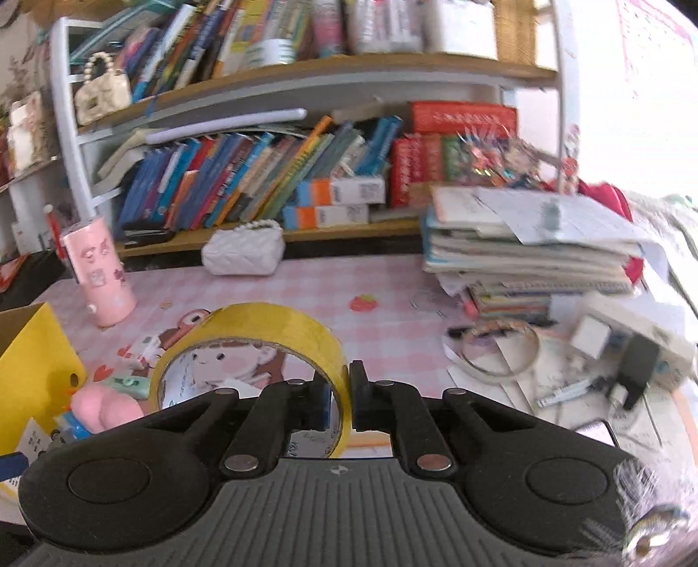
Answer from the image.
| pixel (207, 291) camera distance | 48.4 centimetres |
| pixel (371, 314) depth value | 40.6 centimetres |
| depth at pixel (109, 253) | 39.2 centimetres |
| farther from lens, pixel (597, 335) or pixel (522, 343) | Pixel (522, 343) |
